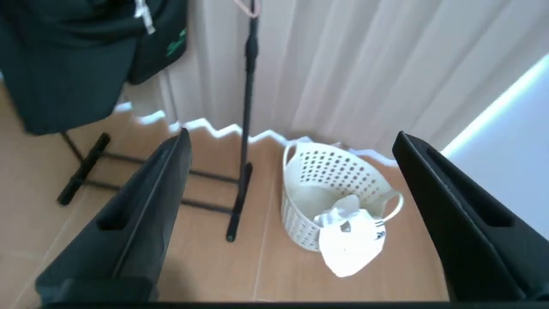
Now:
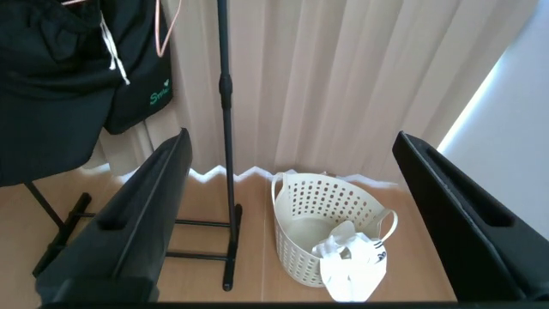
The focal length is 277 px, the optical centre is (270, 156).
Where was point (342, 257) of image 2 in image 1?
[342, 229]
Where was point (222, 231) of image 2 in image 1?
[231, 187]
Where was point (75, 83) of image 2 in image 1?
[102, 30]
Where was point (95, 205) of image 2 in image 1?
[114, 145]
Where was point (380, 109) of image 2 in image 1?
[407, 88]
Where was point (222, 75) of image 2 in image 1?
[250, 38]
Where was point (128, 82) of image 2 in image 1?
[152, 31]
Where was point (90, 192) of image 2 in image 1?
[110, 132]
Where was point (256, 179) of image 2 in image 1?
[269, 142]
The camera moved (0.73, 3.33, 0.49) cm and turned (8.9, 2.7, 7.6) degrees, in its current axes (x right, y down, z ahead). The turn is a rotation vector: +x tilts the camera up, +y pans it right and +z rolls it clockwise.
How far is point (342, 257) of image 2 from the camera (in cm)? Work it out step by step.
Match in image 1: (342, 229)
Lens distortion: small
With the camera's turn undone = (342, 229) rotated by (-8.9, -2.7, -7.6) degrees = (344, 266)
Disparity in y = 266 − 257 = 9 px, too small to triangulate
Depth by eye ≈ 94.5 cm
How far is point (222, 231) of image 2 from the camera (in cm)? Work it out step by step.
Match in image 1: (231, 187)
Lens distortion: small
With the camera's turn undone = (231, 187) rotated by (-8.9, -2.7, -7.6) degrees = (224, 238)
Disparity in y = 238 − 231 = 7 px, too small to triangulate
Depth by eye ≈ 133.3 cm
